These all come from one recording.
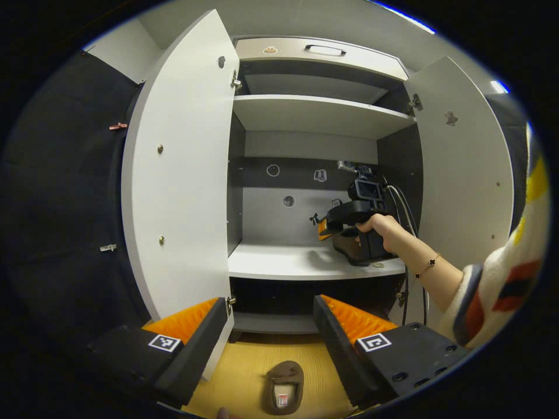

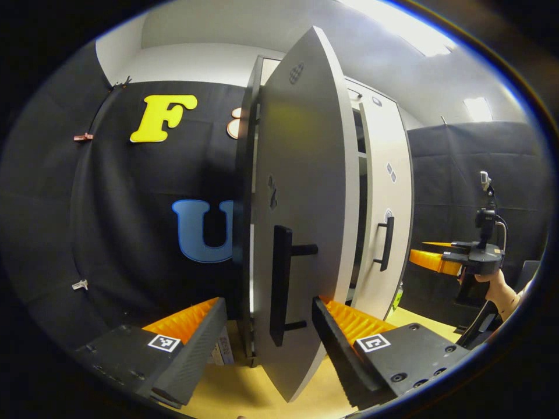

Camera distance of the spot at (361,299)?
about 475 mm

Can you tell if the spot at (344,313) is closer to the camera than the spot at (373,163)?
yes

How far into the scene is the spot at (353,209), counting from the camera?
about 122 mm

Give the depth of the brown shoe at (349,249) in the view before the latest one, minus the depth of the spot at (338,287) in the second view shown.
343 mm

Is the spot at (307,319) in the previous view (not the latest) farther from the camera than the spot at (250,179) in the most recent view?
yes

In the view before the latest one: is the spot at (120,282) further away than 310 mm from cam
yes

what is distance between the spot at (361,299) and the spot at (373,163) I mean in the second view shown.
about 457 mm

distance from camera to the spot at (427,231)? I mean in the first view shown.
about 331 mm

